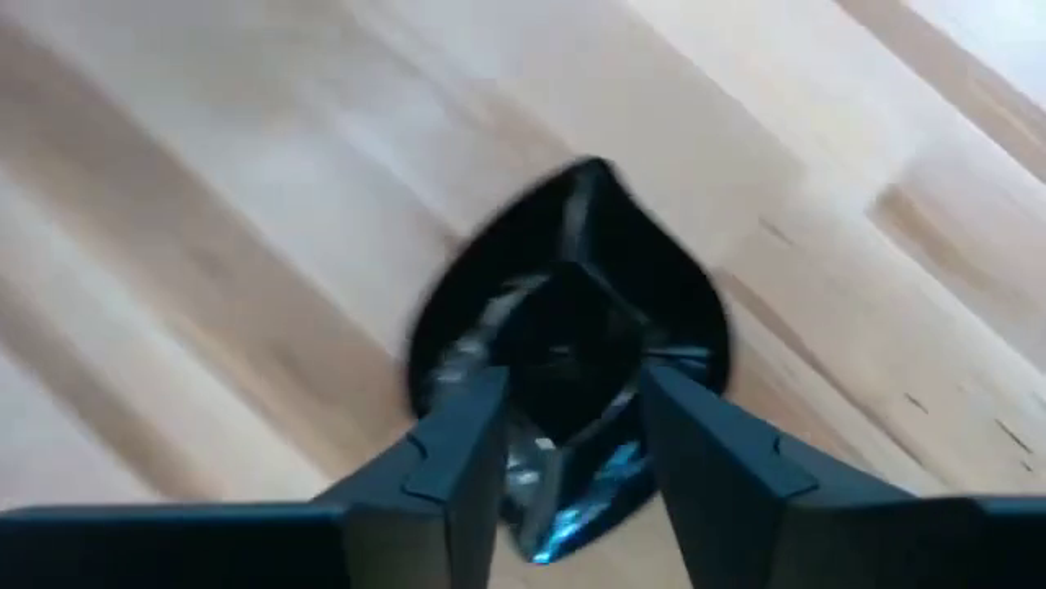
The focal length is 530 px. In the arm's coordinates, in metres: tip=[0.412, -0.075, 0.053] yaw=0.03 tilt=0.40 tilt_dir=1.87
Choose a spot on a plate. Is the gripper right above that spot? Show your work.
Plate: pixel (563, 328)
Where the gripper would land: (582, 374)
Error right in the image ≈ -0.004 m
Error up in the image ≈ 0.010 m
Image right, in the arm's axes = (cos(yaw), sin(yaw)) = (cos(0.03), sin(0.03)) = (1.000, 0.030)
Image up, in the arm's axes = (-sin(yaw), cos(yaw)) = (-0.030, 1.000)
Move = error right · image right + error up · image up = -0.004 · (1.000, 0.030) + 0.010 · (-0.030, 1.000) = (-0.004, 0.010) m
Target = tip + move = (0.412, -0.075) + (-0.004, 0.010) = (0.408, -0.065) m
Distance to move = √((-0.004)² + 0.010²) = 0.011 m
Lined up (within 0.02 m)? 0.011 < 0.02, so yes
